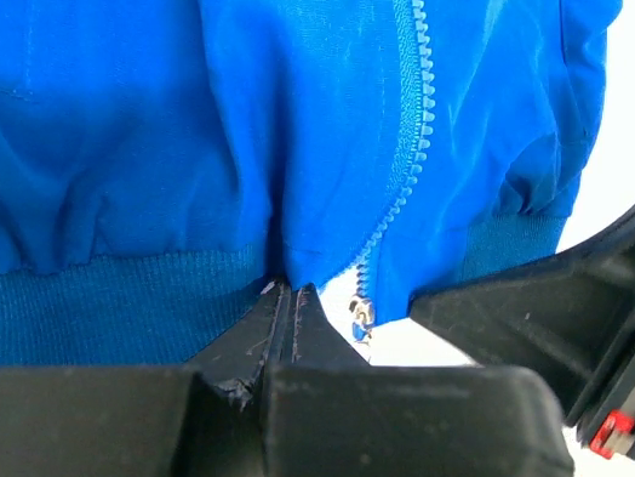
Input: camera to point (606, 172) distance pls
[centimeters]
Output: Looks like 36.6 cm.
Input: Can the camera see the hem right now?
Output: Yes
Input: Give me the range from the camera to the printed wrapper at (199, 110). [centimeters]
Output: No printed wrapper in view, so I can't say.
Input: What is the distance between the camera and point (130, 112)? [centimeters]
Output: Close to 13.1 cm.
